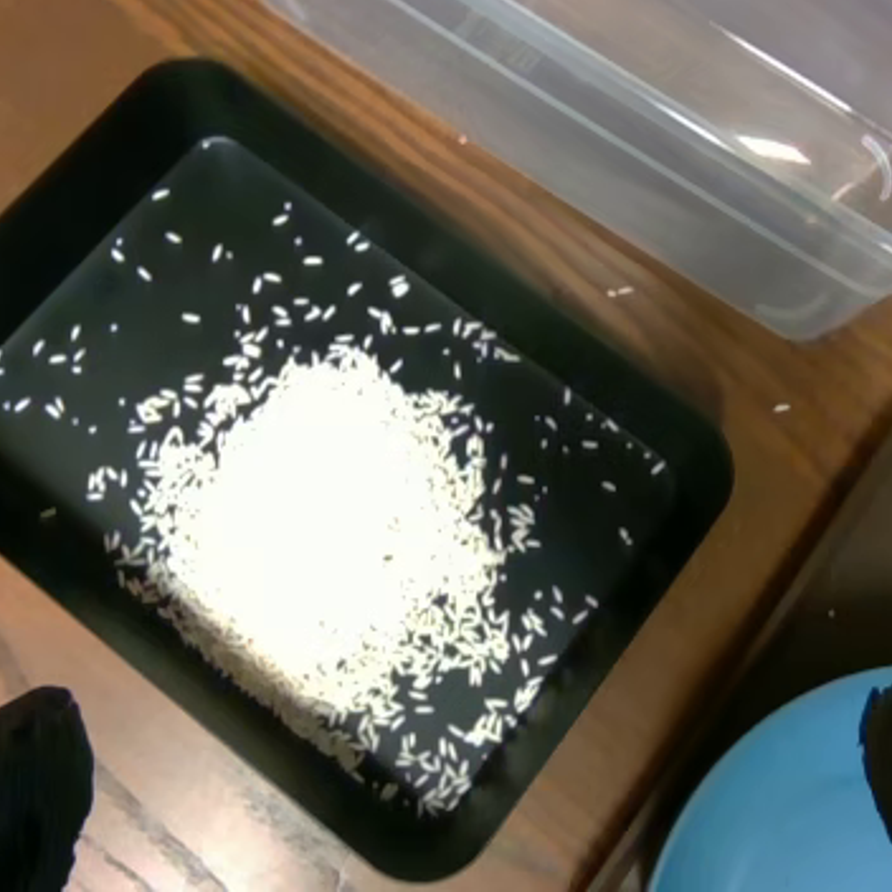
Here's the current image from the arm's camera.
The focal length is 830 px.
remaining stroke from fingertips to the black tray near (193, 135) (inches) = 11.5
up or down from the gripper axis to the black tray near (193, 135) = up
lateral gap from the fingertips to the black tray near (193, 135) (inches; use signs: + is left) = 4.6
